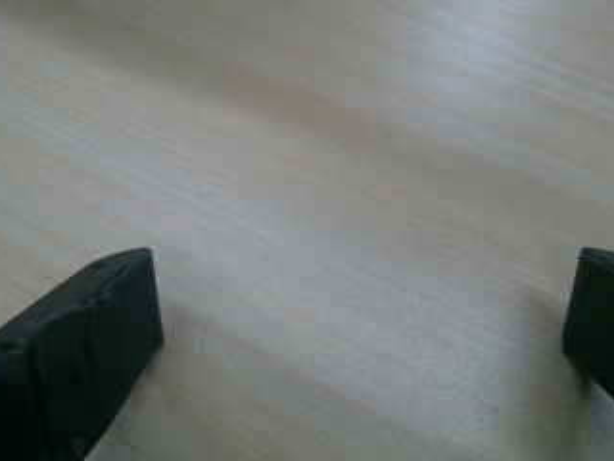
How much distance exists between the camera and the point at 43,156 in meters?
0.128

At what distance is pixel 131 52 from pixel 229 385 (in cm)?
11.7

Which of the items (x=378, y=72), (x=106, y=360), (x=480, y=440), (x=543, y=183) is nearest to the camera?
(x=106, y=360)

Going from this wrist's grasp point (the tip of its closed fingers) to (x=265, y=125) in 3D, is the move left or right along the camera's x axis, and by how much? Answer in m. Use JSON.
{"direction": "left", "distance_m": 0.026}

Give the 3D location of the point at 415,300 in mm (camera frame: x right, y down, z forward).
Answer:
(28, 18, 105)

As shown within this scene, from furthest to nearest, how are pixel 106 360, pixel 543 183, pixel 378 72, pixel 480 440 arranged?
pixel 378 72, pixel 543 183, pixel 480 440, pixel 106 360

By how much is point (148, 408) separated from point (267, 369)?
28 mm

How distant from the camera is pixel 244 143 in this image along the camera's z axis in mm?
128

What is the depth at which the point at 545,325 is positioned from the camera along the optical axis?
0.101 m

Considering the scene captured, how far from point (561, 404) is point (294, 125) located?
102 mm

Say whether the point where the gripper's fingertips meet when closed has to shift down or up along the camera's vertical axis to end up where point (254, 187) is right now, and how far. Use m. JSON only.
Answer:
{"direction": "up", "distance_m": 0.019}

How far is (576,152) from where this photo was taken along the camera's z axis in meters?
0.123

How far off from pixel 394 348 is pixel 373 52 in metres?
0.099

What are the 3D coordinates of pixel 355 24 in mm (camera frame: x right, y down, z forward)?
(18, -74, 149)

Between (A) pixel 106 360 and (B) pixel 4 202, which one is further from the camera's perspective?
(B) pixel 4 202

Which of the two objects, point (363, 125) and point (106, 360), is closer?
point (106, 360)

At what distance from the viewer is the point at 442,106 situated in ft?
0.431

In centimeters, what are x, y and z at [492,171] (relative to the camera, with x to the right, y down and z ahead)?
(5.4, -1.7, 12.0)

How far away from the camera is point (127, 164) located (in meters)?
0.126

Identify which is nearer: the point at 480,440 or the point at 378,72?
the point at 480,440

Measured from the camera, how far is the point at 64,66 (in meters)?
0.144

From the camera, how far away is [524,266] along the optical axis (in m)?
0.108

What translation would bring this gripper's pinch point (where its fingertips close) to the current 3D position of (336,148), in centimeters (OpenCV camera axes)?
(-0.4, -3.1, 1.4)

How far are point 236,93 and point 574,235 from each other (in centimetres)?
10.9

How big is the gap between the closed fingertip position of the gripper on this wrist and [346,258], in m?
0.003

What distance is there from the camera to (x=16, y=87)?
140mm

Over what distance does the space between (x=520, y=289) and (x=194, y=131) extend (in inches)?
4.08
